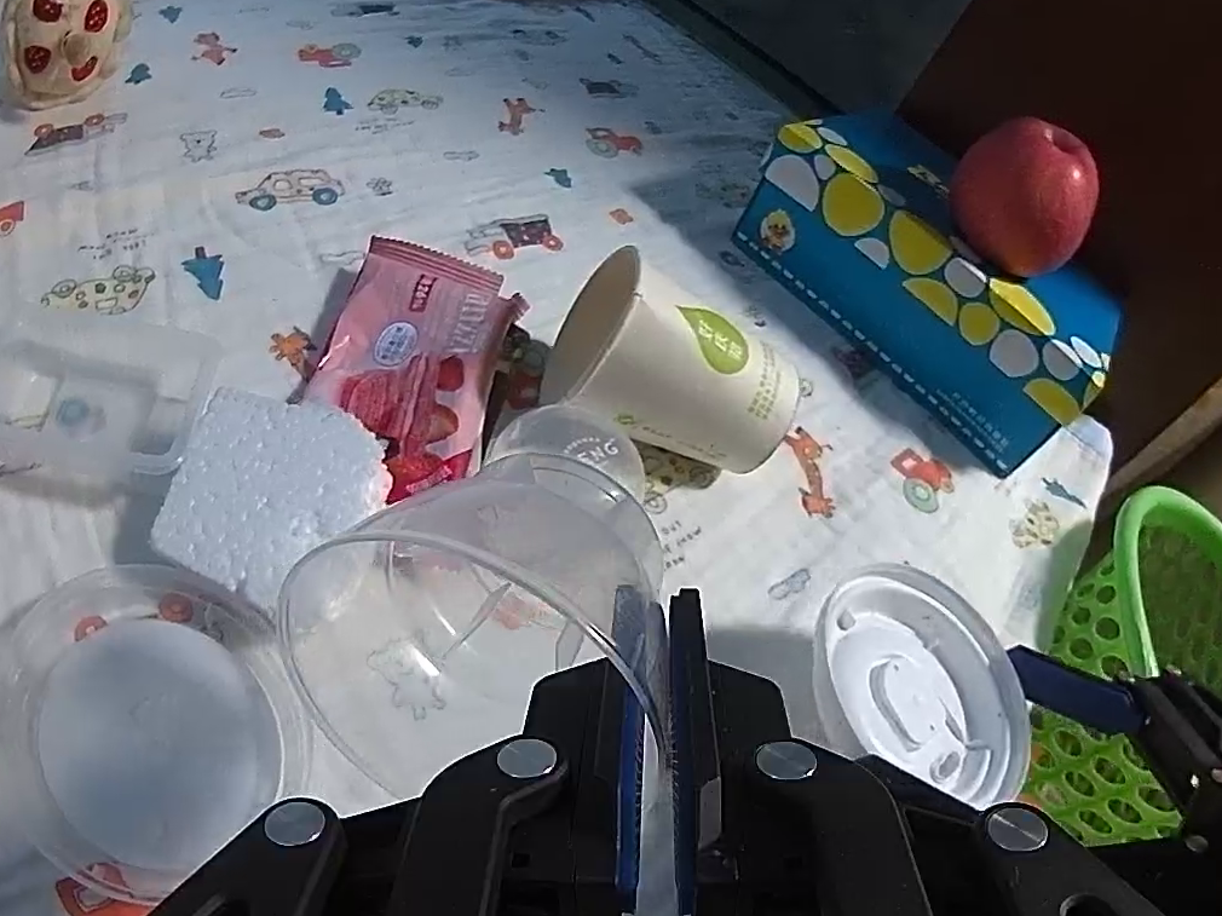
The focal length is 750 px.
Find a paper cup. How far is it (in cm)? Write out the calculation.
Position in the image: (644, 353)
Endpoints: (650, 441), (704, 304)
Size in the image = √((704 - 650)² + (441 - 304)²) = 147 px
Actual size ≈ 5.3 cm
Depth = focal length · actual size / size in the image = 750 · 5.3 / 147 = 27.0 cm
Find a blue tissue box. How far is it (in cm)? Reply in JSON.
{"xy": [846, 217], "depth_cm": 38.1}
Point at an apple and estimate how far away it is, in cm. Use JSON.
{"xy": [1027, 178], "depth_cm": 32.8}
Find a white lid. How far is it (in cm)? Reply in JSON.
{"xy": [920, 686], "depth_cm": 23.0}
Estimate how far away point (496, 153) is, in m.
0.403
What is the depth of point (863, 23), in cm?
105.4
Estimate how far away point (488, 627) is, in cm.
14.9
